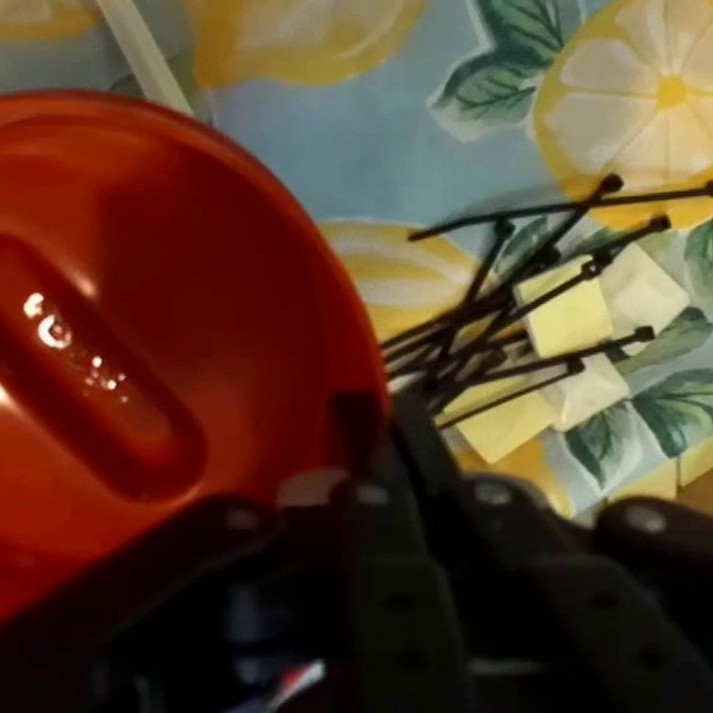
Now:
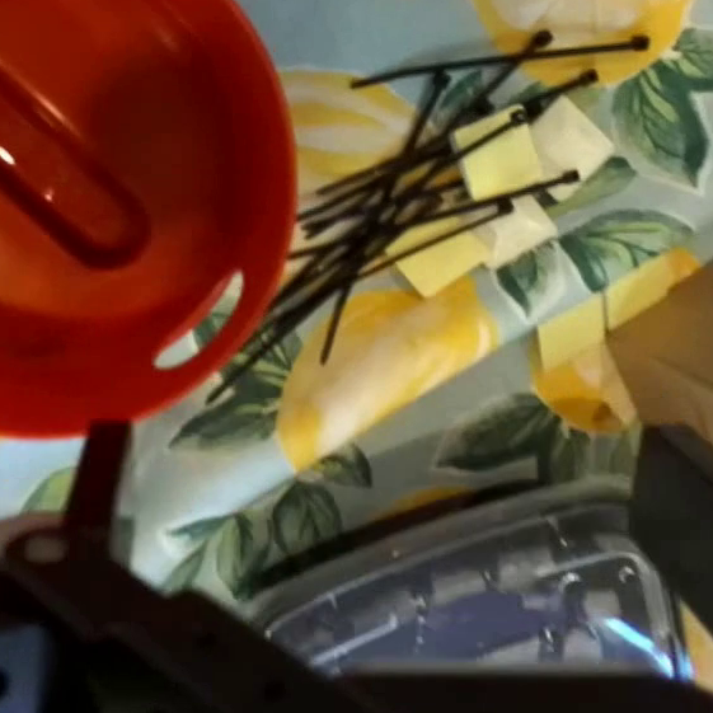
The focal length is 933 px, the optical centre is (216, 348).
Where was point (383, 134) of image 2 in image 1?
[442, 286]
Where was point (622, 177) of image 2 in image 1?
[697, 330]
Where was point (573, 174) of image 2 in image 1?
[647, 330]
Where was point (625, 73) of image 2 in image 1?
[699, 217]
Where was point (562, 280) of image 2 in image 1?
[637, 446]
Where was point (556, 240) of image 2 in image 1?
[628, 401]
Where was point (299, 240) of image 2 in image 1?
hidden
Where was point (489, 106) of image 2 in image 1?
[556, 254]
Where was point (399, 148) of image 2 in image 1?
[459, 300]
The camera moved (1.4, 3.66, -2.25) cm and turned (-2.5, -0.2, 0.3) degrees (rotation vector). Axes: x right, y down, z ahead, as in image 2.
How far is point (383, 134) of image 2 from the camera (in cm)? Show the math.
Same point in image 1: (442, 286)
Lens distortion: small
Without the rotation = (442, 286) rotated by (2.5, 0.2, -0.3) degrees = (446, 244)
Parallax in y = 244 - 134 = 110 px
Pixels from centre = 244 - 348 = -104 px
Depth = (focal length * move down - pixels from centre * move ahead) / parallax = (933 * 3.66 - (-104) * (-2.25)) / 110 = (3414.78 - 234) / 110 = 3180.78 / 110 = 28.9 cm
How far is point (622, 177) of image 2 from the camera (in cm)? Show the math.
Same point in image 1: (697, 330)
Lens distortion: small
Without the rotation = (697, 330) rotated by (2.5, 0.2, -0.3) degrees = (702, 287)
Parallax in y = 287 - 177 = 110 px
Pixels from centre = 287 - 348 = -61 px
Depth = (focal length * move down - pixels from centre * move ahead) / parallax = (933 * 3.66 - (-61) * (-2.25)) / 110 = (3414.78 - 137.25) / 110 = 3277.53 / 110 = 29.8 cm
